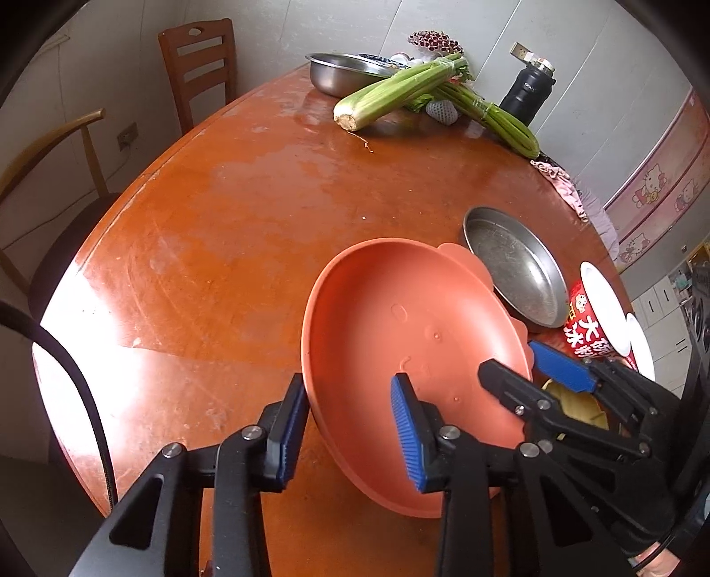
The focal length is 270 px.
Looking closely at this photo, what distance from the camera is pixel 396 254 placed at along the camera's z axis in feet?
0.543

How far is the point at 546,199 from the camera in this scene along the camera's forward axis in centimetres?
40.5

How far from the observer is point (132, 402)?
103 millimetres

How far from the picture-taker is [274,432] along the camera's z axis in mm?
78

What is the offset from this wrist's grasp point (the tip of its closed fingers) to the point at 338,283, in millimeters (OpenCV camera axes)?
(-7, -49, 15)

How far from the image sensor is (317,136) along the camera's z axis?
0.264 meters

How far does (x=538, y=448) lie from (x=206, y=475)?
103mm

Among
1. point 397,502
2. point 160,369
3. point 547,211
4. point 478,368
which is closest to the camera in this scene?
point 397,502

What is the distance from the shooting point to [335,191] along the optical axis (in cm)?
21.8

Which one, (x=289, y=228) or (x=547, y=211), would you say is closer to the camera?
(x=289, y=228)

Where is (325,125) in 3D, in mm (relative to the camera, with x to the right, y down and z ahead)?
(-33, -231, 284)

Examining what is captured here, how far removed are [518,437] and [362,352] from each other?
106 mm

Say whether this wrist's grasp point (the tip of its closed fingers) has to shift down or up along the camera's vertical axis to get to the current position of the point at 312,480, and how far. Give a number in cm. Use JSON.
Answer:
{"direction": "down", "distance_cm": 4.8}

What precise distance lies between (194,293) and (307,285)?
7.0 cm

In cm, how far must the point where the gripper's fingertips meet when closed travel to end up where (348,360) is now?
1.2

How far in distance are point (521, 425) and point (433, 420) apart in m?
0.088

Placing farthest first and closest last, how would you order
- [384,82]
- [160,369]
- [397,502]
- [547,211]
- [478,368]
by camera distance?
[547,211] → [384,82] → [478,368] → [160,369] → [397,502]

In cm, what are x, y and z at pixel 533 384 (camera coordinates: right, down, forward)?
(9.0, 3.7, 11.1)

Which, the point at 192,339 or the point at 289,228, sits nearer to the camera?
the point at 192,339

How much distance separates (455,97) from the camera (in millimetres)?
382

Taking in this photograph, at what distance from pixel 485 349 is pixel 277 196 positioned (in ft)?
0.620

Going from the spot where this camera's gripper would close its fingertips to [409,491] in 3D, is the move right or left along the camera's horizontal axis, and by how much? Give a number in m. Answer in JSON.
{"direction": "right", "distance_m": 0.026}

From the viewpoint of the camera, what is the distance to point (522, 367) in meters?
0.143

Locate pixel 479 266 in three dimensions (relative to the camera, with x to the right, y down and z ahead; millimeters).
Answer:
(90, -31, 177)

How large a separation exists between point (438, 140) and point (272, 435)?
1.448 feet

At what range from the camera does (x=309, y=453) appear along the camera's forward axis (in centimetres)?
12.0

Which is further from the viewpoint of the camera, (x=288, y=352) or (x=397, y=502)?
(x=288, y=352)
